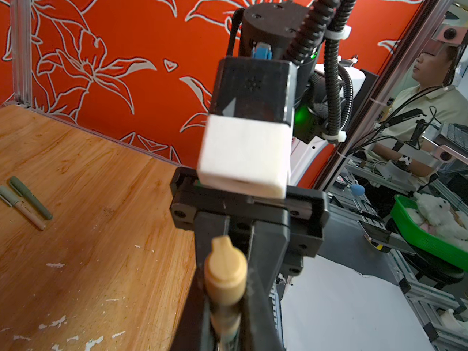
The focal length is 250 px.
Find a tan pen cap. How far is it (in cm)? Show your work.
Pixel: (226, 261)
Endpoints: (204, 270), (246, 270)
Size in the image = 246 − 204 = 42 px
Real size ≈ 1.3 cm
Depth = focal length × real size ÷ size in the image = 250 × 1.3 ÷ 42 = 7.7 cm
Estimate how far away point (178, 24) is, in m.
0.673
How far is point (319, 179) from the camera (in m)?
0.814
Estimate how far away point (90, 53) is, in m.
0.737
